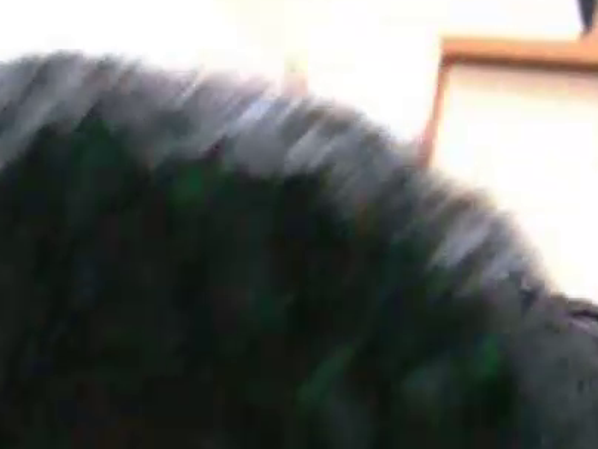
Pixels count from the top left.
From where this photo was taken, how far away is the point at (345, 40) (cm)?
That's 56.2 cm.
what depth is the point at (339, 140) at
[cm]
Roughly 16.8 cm.
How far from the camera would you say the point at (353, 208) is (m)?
0.165 m.
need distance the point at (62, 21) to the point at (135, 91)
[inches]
approx 13.9 in
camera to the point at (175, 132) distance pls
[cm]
16.3 cm, roughly.
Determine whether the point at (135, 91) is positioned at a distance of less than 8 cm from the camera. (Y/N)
N
